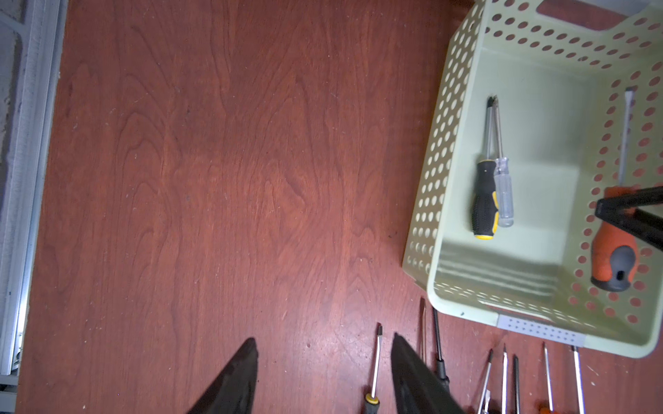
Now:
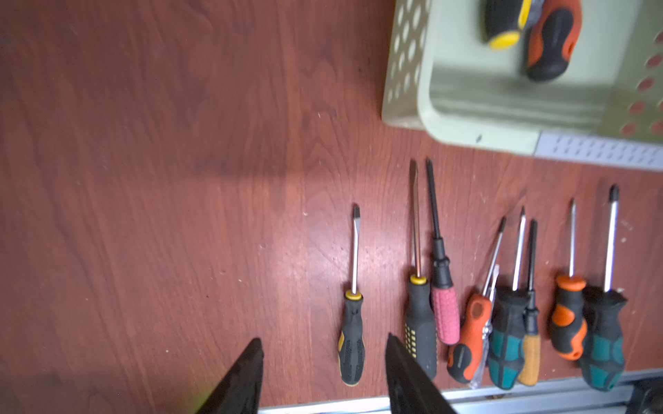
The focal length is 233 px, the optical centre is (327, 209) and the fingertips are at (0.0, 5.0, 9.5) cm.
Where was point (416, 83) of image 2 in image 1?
[426, 273]
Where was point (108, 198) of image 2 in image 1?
[212, 295]
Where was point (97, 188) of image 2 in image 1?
[207, 288]
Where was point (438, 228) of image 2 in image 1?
[440, 352]
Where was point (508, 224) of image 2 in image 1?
[495, 356]
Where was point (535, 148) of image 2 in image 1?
[496, 322]
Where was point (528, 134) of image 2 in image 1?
[491, 314]
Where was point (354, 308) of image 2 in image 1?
[372, 411]
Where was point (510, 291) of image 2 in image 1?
out of view
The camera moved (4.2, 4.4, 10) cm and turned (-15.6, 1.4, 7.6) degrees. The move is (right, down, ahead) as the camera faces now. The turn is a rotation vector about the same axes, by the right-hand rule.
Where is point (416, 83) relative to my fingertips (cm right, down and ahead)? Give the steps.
Same point in image 1: (426, 273)
Lens distortion: small, but non-square pixels can throw off triangulation
Depth by eye ≈ 11.6 cm
Right of the camera ≈ 4.4 cm
Down from the camera ≈ -5.9 cm
From the fingertips = (right, down, depth) - fingertips = (4.4, -5.9, 11.6) - (0.0, 5.0, 9.5) = (4.4, -10.9, 2.1) cm
Is that point where the fingertips would close? no
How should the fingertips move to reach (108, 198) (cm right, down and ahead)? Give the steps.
Same point in image 1: (212, 295)
Lens distortion: small
Corrected for the turn = (212, 295) rotated by (15.6, -1.4, -7.6) degrees = (221, 242)
Shift in x = 221 - 108 = 113 px
Pixels from centre = 221 - 327 = -106 px
Depth = (focal length · move right - pixels from centre · move ahead) / shift = (233 · 4.2 - (-106) · 10) / 113 = (978.6 - (-1060)) / 113 = 2038.6 / 113 = 18.0 cm
Right of the camera = (x - centre x) · depth / focal length = (108 - 327) · 18.0 / 233 = -16.9 cm
Down from the camera = (y - centre y) · depth / focal length = (198 - 209) · 18.0 / 233 = -0.8 cm
From the fingertips = (right, down, depth) - fingertips = (-16.9, -0.8, 18.0) - (0.0, 5.0, 9.5) = (-16.9, -5.8, 8.5) cm
Is that point where the fingertips would close? no
